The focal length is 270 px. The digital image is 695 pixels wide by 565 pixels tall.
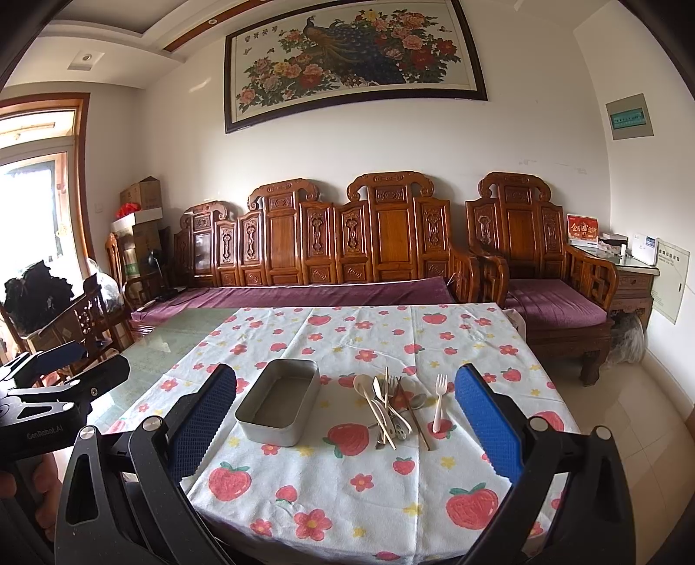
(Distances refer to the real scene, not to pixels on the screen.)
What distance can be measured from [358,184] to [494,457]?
5.297 feet

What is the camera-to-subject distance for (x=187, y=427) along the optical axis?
0.07m

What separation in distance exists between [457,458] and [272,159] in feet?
6.07

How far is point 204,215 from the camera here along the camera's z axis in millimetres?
1792

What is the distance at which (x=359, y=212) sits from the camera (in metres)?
1.56

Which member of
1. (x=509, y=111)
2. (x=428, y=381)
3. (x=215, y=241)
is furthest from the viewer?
(x=215, y=241)

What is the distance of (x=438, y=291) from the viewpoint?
1.29 m

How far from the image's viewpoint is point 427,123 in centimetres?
133.8

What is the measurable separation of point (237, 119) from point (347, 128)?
0.82m

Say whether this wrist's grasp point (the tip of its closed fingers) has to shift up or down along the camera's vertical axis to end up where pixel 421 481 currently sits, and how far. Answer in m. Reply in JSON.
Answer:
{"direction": "down", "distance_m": 0.250}

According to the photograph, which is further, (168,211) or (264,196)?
(168,211)

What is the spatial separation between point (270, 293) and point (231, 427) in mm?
1142

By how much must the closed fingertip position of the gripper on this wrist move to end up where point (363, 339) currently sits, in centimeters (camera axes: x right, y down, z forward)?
(5.0, 9.6, 62.9)

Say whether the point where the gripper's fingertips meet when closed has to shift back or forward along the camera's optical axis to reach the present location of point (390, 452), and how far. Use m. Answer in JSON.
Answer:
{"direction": "forward", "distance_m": 0.260}

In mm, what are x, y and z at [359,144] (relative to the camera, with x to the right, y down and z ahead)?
(84, -922, 1473)

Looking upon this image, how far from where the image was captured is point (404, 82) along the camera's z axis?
4.088 feet

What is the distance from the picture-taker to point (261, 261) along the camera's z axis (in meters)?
1.73

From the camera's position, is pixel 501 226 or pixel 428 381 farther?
pixel 501 226

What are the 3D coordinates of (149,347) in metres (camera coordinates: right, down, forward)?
(-0.734, 0.202, 0.788)

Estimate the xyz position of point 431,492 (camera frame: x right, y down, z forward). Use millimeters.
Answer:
(127, 294, 299)

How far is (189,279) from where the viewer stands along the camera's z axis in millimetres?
1891

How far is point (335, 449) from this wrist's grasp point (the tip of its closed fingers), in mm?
363

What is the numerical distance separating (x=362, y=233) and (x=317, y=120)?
32.12 inches

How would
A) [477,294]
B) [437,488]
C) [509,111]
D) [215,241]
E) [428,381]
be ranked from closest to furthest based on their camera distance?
[437,488], [428,381], [477,294], [509,111], [215,241]

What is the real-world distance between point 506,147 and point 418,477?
5.773 ft

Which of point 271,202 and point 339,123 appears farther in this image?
point 271,202

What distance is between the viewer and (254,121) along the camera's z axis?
1509 millimetres
